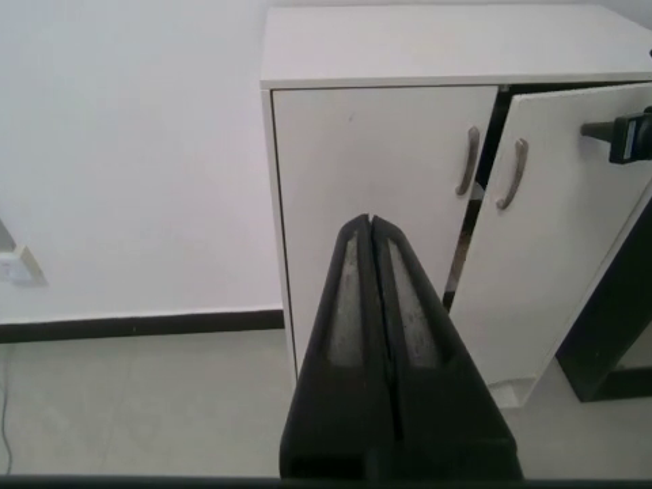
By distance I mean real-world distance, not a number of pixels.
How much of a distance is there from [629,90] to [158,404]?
99.2 centimetres

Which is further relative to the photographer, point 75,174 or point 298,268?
point 75,174

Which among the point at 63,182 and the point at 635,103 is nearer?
the point at 635,103

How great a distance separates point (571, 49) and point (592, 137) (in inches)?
4.15

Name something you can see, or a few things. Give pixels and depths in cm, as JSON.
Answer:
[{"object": "cabinet", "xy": [363, 150], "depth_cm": 47.2}]

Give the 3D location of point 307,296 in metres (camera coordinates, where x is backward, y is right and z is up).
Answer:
(-0.620, -0.026, -0.073)

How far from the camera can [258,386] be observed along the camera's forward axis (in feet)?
3.25

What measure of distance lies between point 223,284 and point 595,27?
80.7 centimetres

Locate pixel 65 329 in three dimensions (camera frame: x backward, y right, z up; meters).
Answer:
(-1.039, -0.612, -0.199)

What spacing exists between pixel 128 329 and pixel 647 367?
1.14 m

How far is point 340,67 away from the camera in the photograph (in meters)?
0.44

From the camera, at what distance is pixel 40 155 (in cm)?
75.0

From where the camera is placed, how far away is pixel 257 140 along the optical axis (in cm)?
75.2

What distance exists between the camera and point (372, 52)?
1.553 ft

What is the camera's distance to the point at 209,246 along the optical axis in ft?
2.98

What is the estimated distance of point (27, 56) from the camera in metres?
0.65

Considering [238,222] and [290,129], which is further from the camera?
[238,222]

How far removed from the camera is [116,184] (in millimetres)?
795
